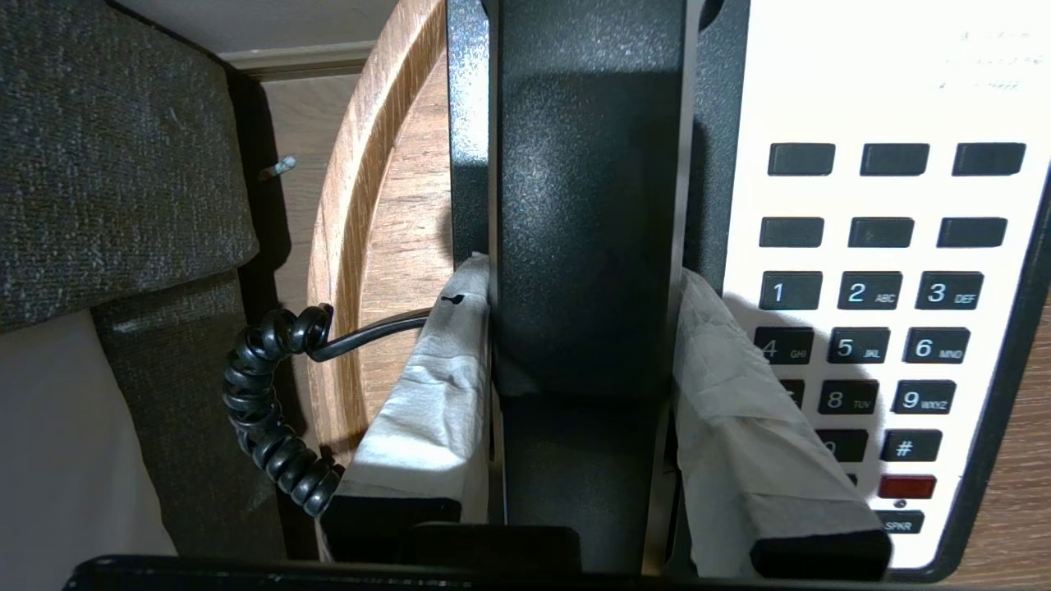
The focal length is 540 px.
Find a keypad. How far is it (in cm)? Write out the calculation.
Position in the image: (886, 303)
Edges: (840, 290), (899, 291)
Apparent size = √((899 − 840)² + (291 − 290)²) = 59 px
True size ≈ 1.5 cm
Distance = focal length × true size ÷ apparent size = 540 × 1.5 ÷ 59 = 13.7 cm
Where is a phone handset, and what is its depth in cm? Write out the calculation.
Position in the image: (590, 247)
Edges: (498, 286), (669, 286)
Apparent size = 669 − 498 = 171 px
True size ≈ 3.7 cm
Distance = focal length × true size ÷ apparent size = 540 × 3.7 ÷ 171 = 11.7 cm
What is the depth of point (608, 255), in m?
0.115
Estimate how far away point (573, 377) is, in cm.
12.3
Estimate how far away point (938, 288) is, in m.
0.139
